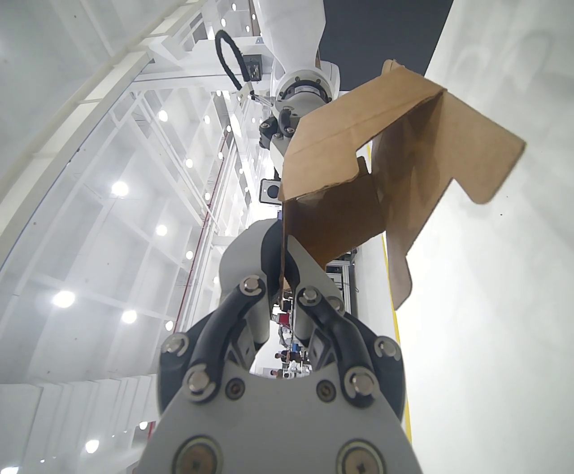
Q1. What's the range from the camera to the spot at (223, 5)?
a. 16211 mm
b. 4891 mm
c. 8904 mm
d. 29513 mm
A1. b.

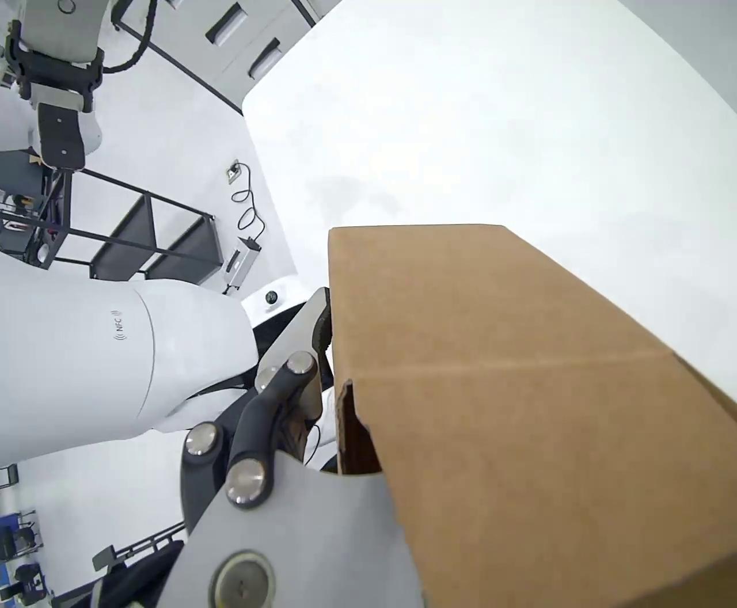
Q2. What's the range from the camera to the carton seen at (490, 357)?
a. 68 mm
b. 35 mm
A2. a.

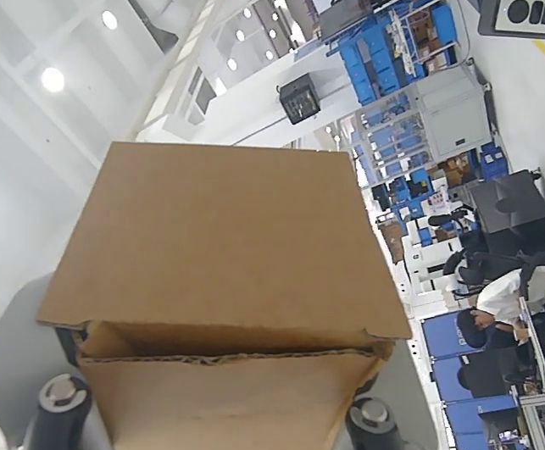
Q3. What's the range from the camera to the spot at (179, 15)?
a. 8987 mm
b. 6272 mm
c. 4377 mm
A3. a.

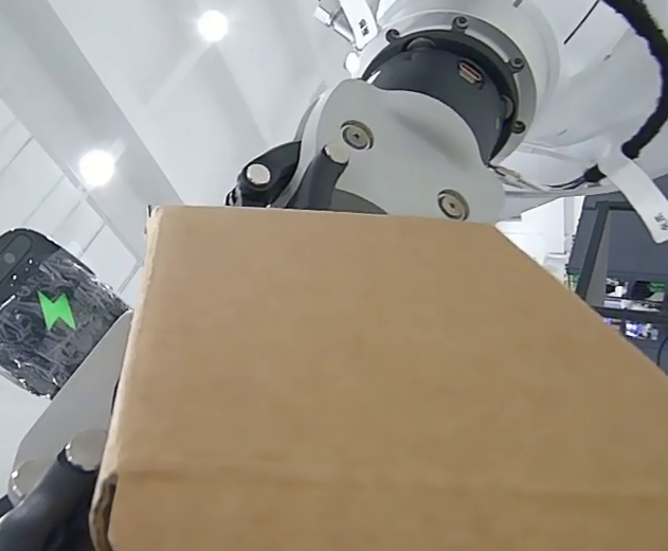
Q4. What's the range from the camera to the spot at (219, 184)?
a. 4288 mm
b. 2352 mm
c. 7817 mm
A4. a.

